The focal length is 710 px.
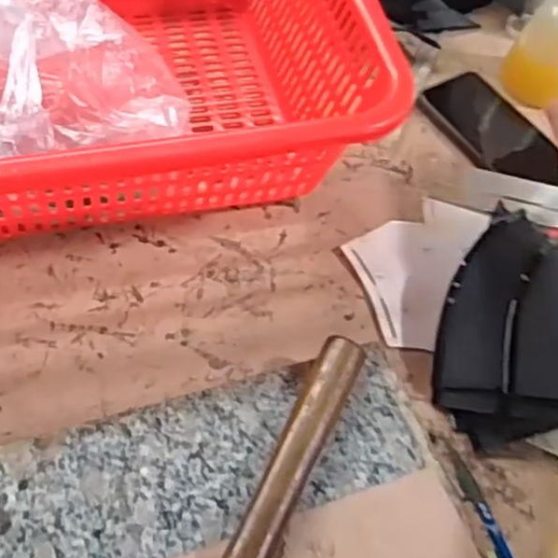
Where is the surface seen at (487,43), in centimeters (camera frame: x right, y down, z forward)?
(20.7, -23.5, 70.1)

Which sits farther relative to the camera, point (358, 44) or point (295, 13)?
point (295, 13)

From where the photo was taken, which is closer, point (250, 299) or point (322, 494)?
point (322, 494)

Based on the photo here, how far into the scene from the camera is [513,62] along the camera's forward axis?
65.8 cm

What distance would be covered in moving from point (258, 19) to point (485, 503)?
430 millimetres

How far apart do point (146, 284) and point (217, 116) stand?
6.53 inches

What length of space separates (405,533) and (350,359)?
0.099 metres

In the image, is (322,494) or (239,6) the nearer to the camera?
(322,494)

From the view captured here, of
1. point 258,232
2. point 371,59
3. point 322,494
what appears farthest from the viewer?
point 258,232

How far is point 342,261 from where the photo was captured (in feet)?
1.803

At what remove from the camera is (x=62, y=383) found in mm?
469

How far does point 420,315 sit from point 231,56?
0.955ft

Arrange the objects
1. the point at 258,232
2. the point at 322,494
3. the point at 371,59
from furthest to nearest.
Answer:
the point at 258,232 → the point at 371,59 → the point at 322,494

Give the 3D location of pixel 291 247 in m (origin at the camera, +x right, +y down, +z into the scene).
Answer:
(0.009, -0.026, 0.551)

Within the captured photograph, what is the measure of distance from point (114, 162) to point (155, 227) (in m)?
0.133

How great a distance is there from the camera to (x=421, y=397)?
1.646 feet

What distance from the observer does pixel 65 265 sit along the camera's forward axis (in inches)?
20.11

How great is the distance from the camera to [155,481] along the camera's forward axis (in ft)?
1.415

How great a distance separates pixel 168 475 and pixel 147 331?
0.101 m

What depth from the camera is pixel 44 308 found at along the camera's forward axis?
49.0 cm

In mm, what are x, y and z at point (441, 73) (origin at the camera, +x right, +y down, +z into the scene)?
(153, -195, 664)

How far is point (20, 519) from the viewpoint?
40.8 centimetres

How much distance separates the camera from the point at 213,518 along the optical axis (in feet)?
1.398
